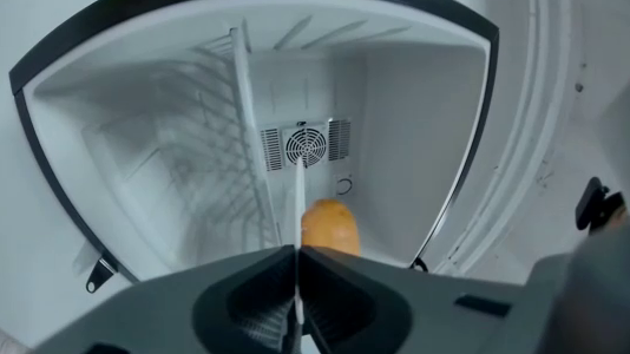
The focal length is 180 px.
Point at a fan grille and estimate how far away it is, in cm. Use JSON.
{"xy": [306, 143], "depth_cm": 33.1}
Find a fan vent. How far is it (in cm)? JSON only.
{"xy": [340, 129], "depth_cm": 34.2}
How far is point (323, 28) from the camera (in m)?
0.125
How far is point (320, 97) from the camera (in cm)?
30.4
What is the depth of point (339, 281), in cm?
6.9
